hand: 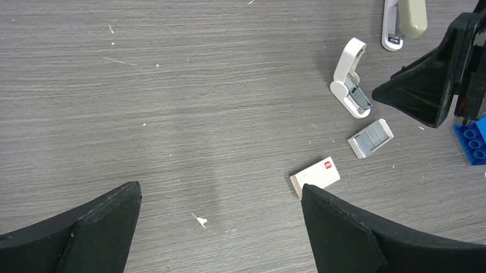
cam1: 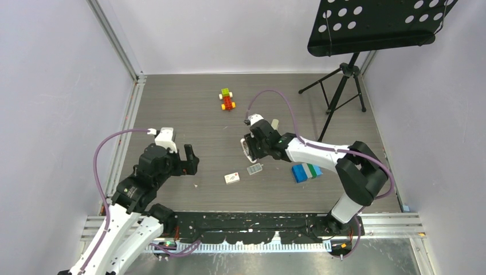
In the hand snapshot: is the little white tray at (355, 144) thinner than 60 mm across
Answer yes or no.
yes
